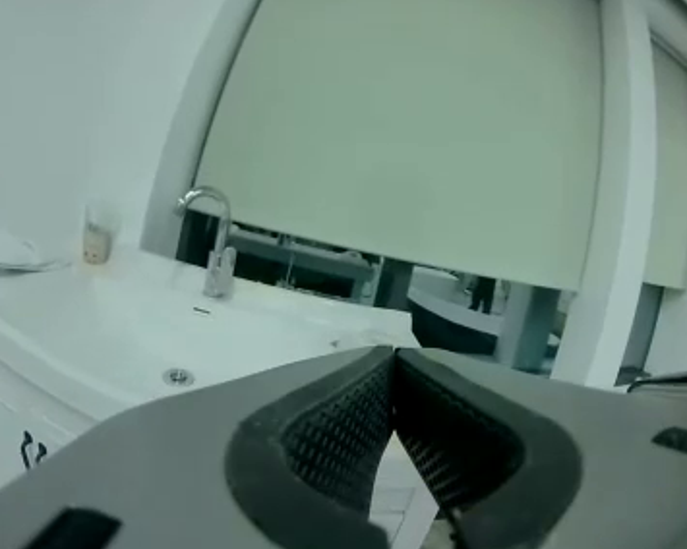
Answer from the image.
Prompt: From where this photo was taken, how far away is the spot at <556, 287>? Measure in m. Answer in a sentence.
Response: Looking through the camera, the spot at <556, 287> is about 0.946 m away.

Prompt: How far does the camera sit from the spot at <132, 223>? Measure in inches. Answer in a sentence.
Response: Relative to the camera, the spot at <132, 223> sits at a depth of 27.1 in.

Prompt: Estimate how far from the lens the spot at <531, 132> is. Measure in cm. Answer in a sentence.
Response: The distance from the camera to the spot at <531, 132> is 81.3 cm.

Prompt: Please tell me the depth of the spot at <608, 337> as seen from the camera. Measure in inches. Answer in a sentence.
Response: From the lens, the spot at <608, 337> is about 33.0 in away.

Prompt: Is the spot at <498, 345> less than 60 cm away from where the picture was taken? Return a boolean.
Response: false

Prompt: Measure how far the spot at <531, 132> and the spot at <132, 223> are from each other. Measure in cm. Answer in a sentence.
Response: A straight line from the spot at <531, 132> to the spot at <132, 223> would be 128.1 cm long.

